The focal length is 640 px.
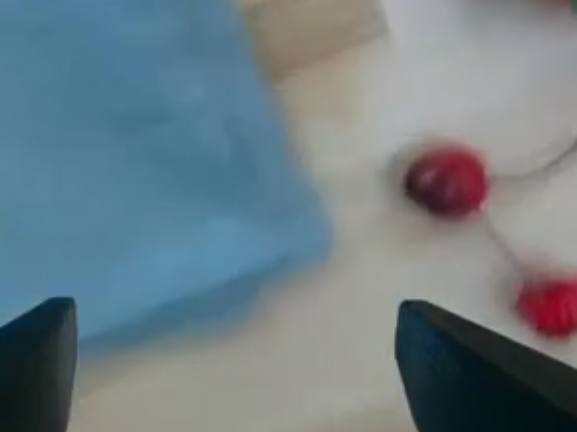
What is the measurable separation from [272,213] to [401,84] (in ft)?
0.173

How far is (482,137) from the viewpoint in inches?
7.95

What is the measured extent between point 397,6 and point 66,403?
0.464 feet

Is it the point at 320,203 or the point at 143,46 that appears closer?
the point at 143,46

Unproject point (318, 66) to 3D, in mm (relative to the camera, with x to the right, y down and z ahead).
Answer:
(8, -43, 187)

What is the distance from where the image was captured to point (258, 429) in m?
0.221

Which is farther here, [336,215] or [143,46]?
[336,215]

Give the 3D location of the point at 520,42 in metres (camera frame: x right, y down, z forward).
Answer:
(0.064, -0.049, 0.195)

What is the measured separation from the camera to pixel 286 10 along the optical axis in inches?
7.10

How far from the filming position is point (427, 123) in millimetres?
198

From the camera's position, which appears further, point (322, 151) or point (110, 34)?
point (322, 151)

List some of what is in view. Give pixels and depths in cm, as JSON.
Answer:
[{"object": "grey-blue folded cloth", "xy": [14, 88], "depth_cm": 16.4}]

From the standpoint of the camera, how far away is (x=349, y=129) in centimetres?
19.4

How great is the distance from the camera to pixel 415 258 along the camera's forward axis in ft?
0.691

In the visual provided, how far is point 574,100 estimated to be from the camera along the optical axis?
0.203 m

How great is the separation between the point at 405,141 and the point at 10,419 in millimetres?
150

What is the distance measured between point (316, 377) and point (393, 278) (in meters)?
0.042

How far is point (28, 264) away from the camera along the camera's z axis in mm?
175
